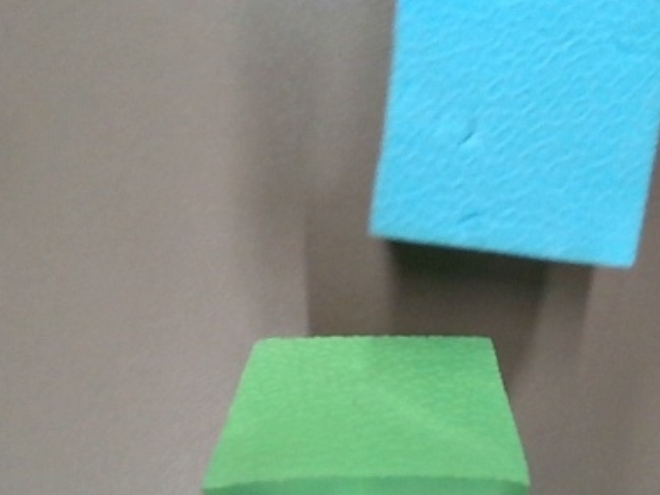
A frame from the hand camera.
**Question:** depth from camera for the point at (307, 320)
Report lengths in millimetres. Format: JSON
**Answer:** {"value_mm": 209}

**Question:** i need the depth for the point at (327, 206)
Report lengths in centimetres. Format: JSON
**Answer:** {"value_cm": 20.3}

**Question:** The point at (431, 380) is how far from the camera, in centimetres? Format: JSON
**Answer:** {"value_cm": 14.9}

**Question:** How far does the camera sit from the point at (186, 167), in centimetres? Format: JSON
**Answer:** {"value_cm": 20.7}

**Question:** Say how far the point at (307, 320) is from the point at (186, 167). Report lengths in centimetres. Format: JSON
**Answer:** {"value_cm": 5.9}

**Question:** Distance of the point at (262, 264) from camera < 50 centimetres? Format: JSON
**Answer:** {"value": true}

